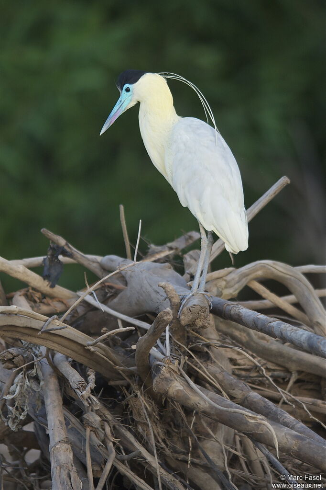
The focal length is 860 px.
Would the capped heron make it through a 0.1 m-wide passage?
[1] Yes
[2] No

2

